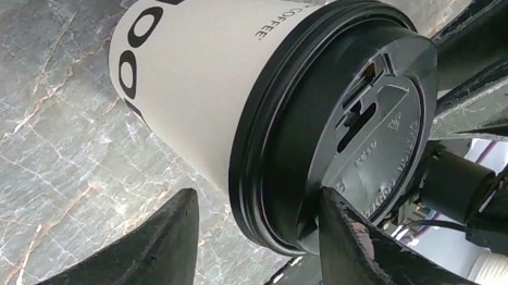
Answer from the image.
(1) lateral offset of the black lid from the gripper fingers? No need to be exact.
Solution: right by 0.02 m
